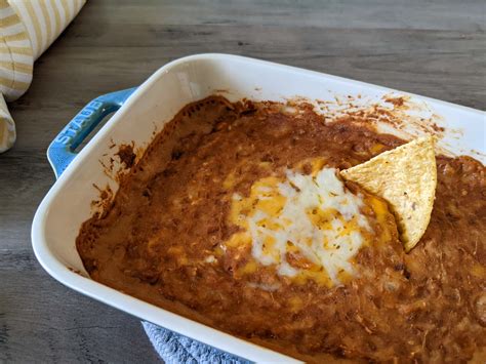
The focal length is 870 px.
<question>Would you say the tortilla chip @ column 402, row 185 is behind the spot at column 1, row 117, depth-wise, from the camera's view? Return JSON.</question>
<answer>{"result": false}</answer>
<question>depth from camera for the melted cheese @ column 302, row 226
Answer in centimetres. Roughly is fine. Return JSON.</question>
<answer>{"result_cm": 60}</answer>
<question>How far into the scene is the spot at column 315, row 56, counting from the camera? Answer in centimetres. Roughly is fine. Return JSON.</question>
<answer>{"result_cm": 83}</answer>
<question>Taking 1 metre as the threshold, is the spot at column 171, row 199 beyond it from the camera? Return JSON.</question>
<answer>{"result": false}</answer>
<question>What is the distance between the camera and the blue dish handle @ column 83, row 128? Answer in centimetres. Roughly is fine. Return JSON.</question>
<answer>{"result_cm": 63}</answer>
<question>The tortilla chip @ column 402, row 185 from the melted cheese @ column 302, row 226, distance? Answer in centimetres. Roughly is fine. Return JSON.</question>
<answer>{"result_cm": 8}</answer>
